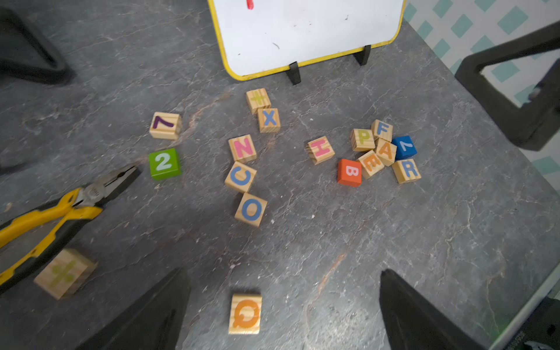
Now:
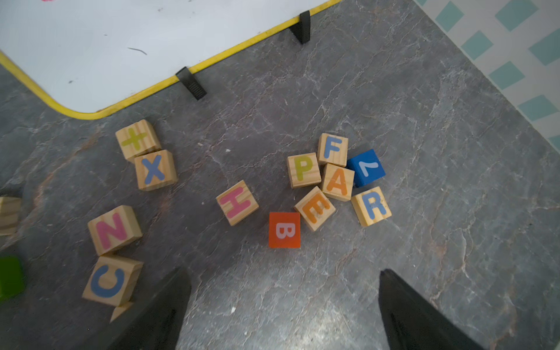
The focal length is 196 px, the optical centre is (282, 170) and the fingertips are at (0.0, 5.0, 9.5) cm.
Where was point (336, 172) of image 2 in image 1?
[384, 144]
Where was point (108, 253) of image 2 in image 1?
[240, 160]
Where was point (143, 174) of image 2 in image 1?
[263, 119]
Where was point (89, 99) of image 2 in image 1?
[243, 67]
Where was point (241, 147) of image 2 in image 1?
[320, 119]
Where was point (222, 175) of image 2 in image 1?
[307, 133]
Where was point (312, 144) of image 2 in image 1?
[366, 127]
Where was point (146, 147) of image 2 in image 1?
[265, 104]
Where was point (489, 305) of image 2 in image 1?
[486, 253]
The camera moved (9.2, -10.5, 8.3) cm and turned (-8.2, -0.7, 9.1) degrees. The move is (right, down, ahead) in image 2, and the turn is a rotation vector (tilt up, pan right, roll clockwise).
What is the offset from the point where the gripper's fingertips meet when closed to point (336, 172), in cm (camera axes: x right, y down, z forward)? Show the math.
Match in image 1: (384, 144)
Lens distortion: small
With the camera's turn undone = (384, 144) rotated by (8.2, 0.7, -9.1) degrees = (383, 98)
Parallax in y = 98 - 172 = -74 px
Pixels from centre = 98 - 170 = -72 px
Depth = (focal length × move down - pixels from centre × move ahead) / parallax = (196 × (-10.5) - (-72) × 8.3) / (-74) = (-2058 - (-597.6)) / (-74) = -1460.4 / (-74) = 19.7 cm
Right of the camera = (x - centre x) × depth / focal length = (336 - 282) × 19.7 / 196 = 5.4 cm
Down from the camera = (y - centre y) × depth / focal length = (172 - 170) × 19.7 / 196 = 0.2 cm
Offset = (right, down, depth) - fingertips = (5.4, 0.2, 19.7) - (0.0, 5.0, 9.5) = (5.4, -4.8, 10.2) cm
Is that point where the fingertips would close? no
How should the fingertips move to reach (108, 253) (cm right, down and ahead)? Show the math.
Match in image 1: (240, 160)
Lens distortion: small
With the camera's turn undone = (240, 160) rotated by (8.2, 0.7, -9.1) degrees = (239, 138)
Parallax in x = 239 - 108 = 131 px
Pixels from centre = 239 - 282 = -43 px
Depth = (focal length × move right - pixels from centre × move ahead) / parallax = (196 × 9.2 - (-43) × 8.3) / 131 = (1803.2 - (-356.9)) / 131 = 2160.1 / 131 = 16.5 cm
Right of the camera ≈ -14.7 cm
Down from the camera ≈ 6.6 cm
Offset = (right, down, depth) - fingertips = (-14.7, 6.6, 16.5) - (0.0, 5.0, 9.5) = (-14.7, 1.6, 7.0) cm
Is that point where the fingertips would close? no
